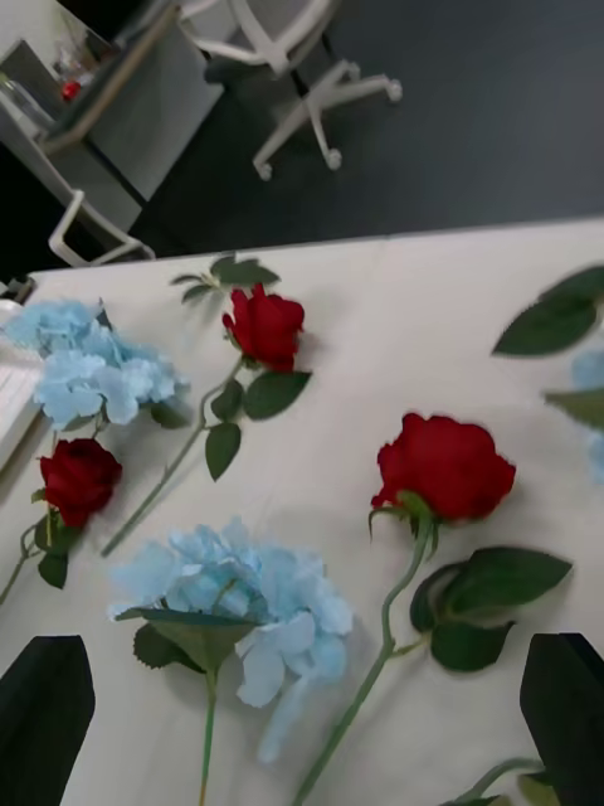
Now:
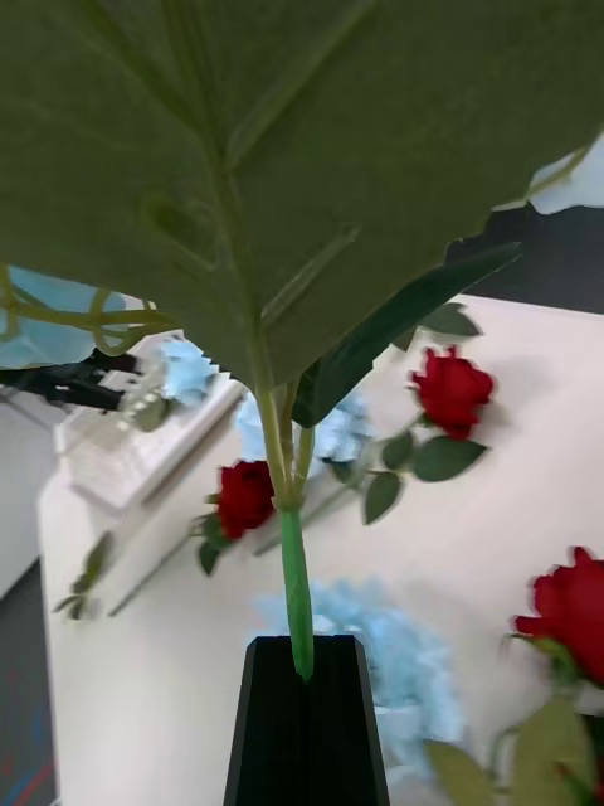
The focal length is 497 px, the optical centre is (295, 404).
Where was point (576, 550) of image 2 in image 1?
[409, 417]
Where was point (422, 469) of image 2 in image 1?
[254, 409]
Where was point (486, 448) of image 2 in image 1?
[310, 374]
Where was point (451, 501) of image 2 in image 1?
[289, 430]
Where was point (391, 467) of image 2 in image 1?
[224, 418]
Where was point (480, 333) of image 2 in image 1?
[277, 278]
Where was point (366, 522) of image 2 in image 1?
[215, 477]
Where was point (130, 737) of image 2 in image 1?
out of view
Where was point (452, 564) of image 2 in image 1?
[305, 484]
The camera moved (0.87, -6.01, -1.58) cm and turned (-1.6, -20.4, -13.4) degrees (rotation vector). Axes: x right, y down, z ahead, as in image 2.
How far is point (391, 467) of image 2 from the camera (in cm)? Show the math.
In image 1: (224, 418)
Lens distortion: small
Without the rotation = (224, 418) rotated by (1.6, 20.4, 13.4) degrees = (402, 408)
Shift in y = 408 - 467 = -59 px
Pixels from centre = 408 - 404 = 4 px
Depth = (focal length × move down - pixels from centre × move ahead) / shift = (497 × (-6.01) - 4 × (-1.58)) / (-59) = (-2986.97 - (-6.32)) / (-59) = -2980.65 / (-59) = 50.5 cm
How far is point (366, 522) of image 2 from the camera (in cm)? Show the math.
In image 1: (215, 477)
Lens distortion: small
Without the rotation = (215, 477) rotated by (1.6, 20.4, 13.4) degrees = (379, 463)
Shift in y = 463 - 522 = -59 px
Pixels from centre = 463 - 404 = 59 px
Depth = (focal length × move down - pixels from centre × move ahead) / shift = (497 × (-6.01) - 59 × (-1.58)) / (-59) = (-2986.97 - (-93.22)) / (-59) = -2893.75 / (-59) = 49.0 cm
